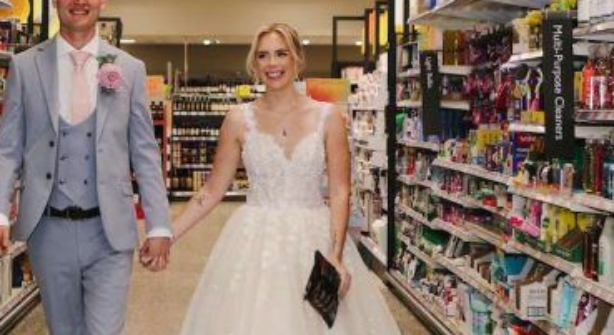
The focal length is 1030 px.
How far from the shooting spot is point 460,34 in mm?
7191

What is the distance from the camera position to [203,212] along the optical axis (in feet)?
12.9

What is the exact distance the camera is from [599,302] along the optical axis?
166 inches

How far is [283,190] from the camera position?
383 centimetres

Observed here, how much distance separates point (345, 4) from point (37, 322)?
13840 mm

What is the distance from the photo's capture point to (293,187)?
151 inches

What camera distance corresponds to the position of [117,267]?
11.4ft

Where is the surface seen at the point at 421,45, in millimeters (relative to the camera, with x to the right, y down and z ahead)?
(864, -914, 7920)

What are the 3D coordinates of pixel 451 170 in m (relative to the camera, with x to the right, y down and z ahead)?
(1.00, 0.03, 7.18)

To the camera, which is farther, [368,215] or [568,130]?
[368,215]

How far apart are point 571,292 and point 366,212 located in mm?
6917

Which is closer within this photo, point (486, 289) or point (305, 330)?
point (305, 330)

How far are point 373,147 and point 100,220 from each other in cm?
696

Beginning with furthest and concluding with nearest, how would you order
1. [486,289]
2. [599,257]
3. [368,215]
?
[368,215] → [486,289] → [599,257]

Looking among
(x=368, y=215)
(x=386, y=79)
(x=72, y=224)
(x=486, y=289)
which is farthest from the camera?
(x=368, y=215)

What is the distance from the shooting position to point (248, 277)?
363cm

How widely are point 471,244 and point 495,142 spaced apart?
1.01 metres

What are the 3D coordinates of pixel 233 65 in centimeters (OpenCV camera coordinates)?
(-162, -223, 2284)

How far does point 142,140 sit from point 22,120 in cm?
42

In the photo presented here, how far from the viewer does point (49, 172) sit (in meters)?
3.44

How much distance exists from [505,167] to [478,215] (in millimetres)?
1065

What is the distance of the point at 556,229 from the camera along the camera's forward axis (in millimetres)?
4555

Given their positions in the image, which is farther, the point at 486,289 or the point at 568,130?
the point at 486,289
